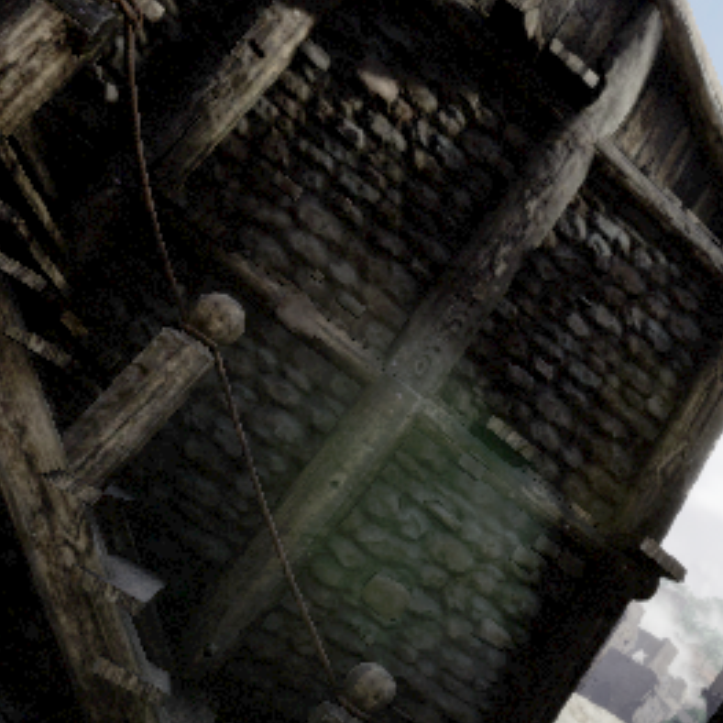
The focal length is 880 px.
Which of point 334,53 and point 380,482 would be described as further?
point 334,53

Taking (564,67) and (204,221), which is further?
(564,67)

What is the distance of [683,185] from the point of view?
8165mm

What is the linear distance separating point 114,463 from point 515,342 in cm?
380

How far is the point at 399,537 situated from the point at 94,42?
12.7 feet

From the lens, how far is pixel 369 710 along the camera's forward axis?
15.7 ft

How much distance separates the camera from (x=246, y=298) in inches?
285

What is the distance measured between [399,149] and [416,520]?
306 centimetres

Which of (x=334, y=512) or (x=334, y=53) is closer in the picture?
(x=334, y=512)

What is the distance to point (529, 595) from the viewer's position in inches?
282

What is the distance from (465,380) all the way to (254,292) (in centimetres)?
177

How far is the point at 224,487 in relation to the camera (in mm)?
6994

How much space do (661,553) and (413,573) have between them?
2.03 m

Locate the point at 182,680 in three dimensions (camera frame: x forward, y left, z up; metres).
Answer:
(6.55, 1.26, -2.34)

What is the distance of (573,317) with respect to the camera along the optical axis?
769cm

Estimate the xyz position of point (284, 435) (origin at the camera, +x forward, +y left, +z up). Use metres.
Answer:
(7.11, 0.54, -0.61)

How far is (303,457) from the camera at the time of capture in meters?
7.09

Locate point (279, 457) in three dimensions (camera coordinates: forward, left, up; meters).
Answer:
(7.08, 0.59, -0.78)

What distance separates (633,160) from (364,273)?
270cm

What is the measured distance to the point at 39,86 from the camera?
516cm

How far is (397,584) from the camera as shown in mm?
6935
